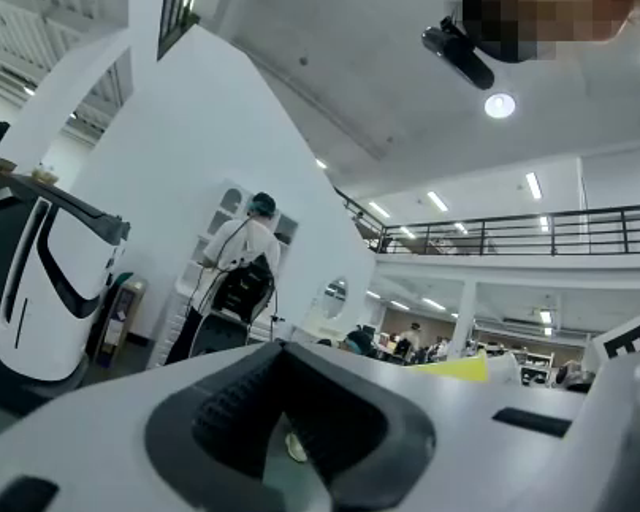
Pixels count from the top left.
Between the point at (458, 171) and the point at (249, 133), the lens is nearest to the point at (249, 133).
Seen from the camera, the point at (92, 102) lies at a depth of 2.1 m.
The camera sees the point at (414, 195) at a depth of 7.4 m.
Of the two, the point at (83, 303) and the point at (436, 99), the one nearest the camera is the point at (83, 303).
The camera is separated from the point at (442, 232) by 5.7 m.
